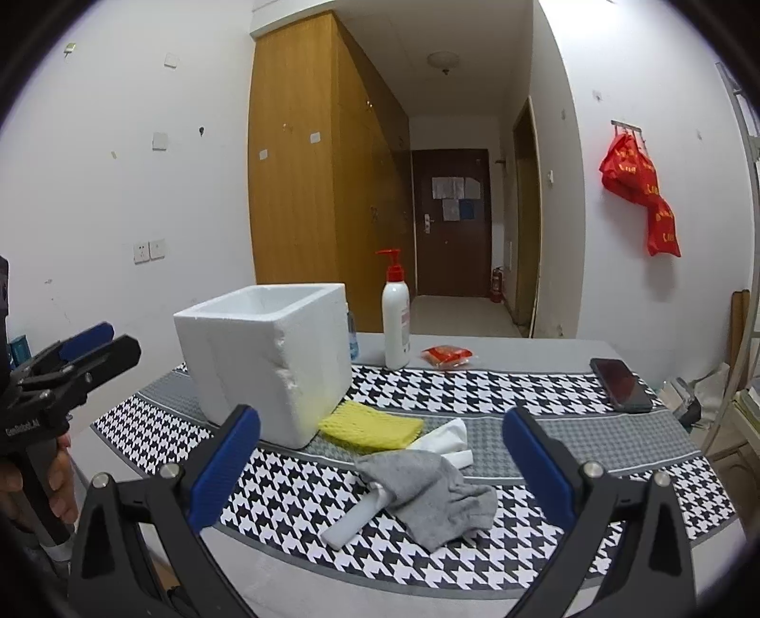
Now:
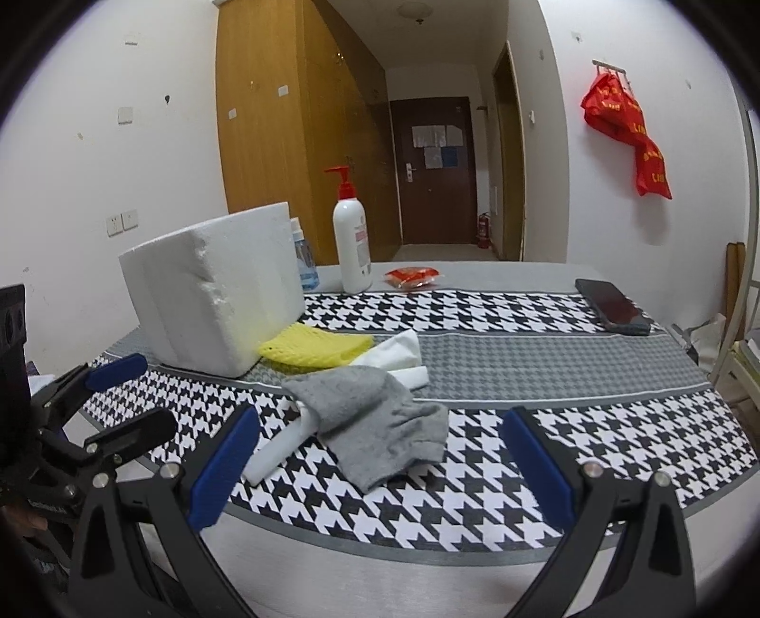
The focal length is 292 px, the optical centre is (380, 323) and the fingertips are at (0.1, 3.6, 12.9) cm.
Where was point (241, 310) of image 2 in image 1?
[307, 392]
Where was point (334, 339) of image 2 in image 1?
[389, 420]
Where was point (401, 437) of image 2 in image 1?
[460, 511]
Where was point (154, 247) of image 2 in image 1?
[225, 325]
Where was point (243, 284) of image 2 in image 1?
[310, 368]
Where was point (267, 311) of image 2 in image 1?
[326, 390]
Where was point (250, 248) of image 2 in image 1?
[317, 333]
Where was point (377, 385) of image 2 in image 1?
[435, 468]
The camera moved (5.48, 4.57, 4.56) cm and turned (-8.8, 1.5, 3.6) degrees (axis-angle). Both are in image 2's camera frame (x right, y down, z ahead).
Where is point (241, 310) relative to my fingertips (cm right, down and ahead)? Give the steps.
In image 1: (307, 392)
Lens distortion: too large to triangulate
Estimated depth: about 26.6 cm
Right of the camera: about -13.9 cm
Down from the camera: about -1.3 cm
From the fingertips = (right, down, depth) - fingertips = (-13.9, -1.3, 26.6) - (0.1, 3.6, 12.9) = (-14.0, -4.9, 13.7) cm
Would the fingertips close on that exact spot? no
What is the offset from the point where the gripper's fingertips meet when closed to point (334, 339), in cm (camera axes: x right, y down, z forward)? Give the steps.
In image 1: (389, 420)
Lens distortion: small
Without the rotation = (389, 420) rotated by (8.8, -1.5, -3.6) degrees = (386, 372)
Shift in x = 386 - 334 = 52 px
Pixels from centre = 386 - 380 = 6 px
Depth = (focal length * move right - pixels from centre * move ahead) / shift = (292 * 5.48 - 6 * 4.56) / 52 = (1600.16 - 27.36) / 52 = 1572.8 / 52 = 30.2 cm
Right of the camera: about -4.9 cm
Down from the camera: about 1.6 cm
From the fingertips = (right, down, depth) - fingertips = (-4.9, 1.6, 30.2) - (0.1, 3.6, 12.9) = (-5.0, -2.0, 17.3) cm
Would the fingertips close on that exact spot? no
